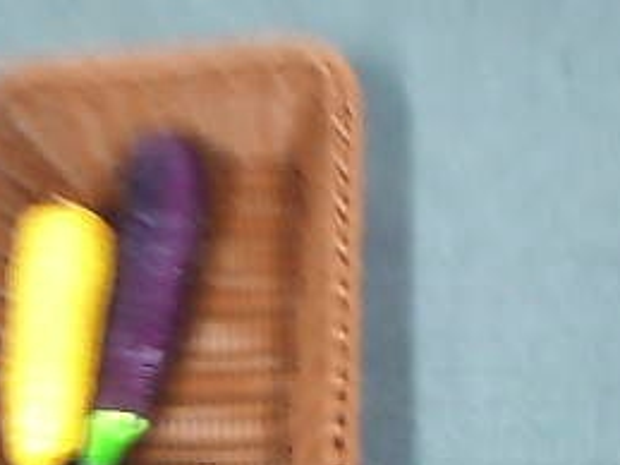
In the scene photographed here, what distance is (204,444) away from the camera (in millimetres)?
487

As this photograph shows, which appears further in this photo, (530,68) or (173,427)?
(530,68)

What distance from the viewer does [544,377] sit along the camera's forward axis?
0.491m

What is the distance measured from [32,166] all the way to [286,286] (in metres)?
0.141

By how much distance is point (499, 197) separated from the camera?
54.0 centimetres

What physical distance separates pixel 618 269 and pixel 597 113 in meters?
0.088

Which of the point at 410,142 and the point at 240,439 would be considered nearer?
the point at 240,439

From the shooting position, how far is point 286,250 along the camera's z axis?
1.743 ft

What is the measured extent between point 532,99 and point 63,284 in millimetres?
256

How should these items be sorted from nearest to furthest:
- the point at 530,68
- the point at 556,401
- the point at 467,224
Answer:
the point at 556,401
the point at 467,224
the point at 530,68

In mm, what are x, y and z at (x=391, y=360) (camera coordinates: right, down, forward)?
(38, 60, 503)

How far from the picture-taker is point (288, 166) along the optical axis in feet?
1.809

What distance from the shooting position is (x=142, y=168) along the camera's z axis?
51.0 centimetres

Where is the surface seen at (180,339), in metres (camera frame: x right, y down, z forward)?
(-0.062, 0.051, 0.512)

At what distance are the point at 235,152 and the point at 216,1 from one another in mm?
115

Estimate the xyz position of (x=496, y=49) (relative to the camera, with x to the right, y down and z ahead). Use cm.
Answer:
(9.7, -9.5, 58.5)

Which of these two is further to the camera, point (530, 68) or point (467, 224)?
point (530, 68)

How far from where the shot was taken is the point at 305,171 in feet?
1.764

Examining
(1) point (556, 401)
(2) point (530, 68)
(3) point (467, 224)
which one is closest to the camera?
(1) point (556, 401)

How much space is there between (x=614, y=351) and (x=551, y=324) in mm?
30

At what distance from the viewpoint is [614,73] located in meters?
0.569

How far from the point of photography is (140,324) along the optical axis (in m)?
0.477

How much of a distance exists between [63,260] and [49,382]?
58 mm
